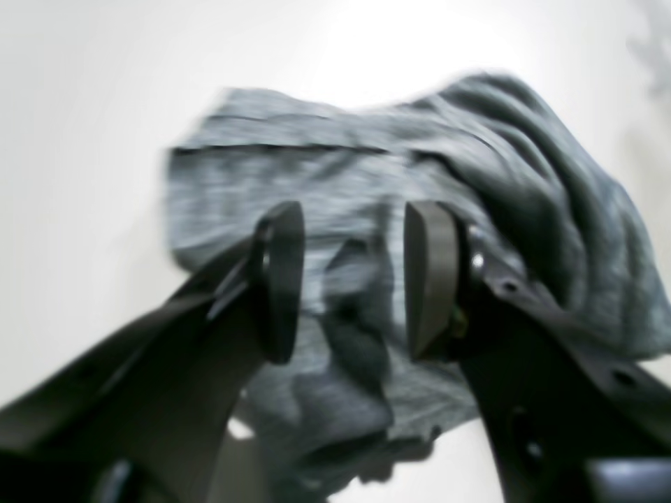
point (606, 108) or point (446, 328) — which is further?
point (606, 108)

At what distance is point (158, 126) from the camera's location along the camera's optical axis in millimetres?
215

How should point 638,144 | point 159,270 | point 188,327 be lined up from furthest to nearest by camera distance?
point 638,144 > point 159,270 > point 188,327

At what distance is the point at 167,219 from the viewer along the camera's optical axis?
0.193 m

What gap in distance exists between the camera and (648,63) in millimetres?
305

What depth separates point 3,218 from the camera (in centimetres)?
18.5

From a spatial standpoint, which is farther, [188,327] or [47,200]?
[47,200]

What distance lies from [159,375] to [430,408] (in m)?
0.126

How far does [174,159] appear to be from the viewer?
0.670ft

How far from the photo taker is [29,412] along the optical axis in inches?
2.06

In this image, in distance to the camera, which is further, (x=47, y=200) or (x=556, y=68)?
(x=556, y=68)

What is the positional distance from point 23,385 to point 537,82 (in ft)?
1.143

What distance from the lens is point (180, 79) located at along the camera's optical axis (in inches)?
8.99

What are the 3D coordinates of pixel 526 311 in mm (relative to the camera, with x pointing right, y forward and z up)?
(36, 70, -12)

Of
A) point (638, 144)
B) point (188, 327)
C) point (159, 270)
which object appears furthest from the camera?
point (638, 144)

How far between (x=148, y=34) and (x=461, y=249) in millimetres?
244

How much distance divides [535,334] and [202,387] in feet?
0.211

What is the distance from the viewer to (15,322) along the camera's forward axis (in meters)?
0.169

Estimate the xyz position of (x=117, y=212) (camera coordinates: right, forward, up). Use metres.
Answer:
(-0.105, 0.193, 0.019)

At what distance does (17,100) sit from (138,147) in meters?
0.066

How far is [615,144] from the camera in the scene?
0.261 m

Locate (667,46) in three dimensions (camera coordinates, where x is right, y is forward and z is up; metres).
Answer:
(0.301, 0.319, 0.186)

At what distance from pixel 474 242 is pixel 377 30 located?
239mm
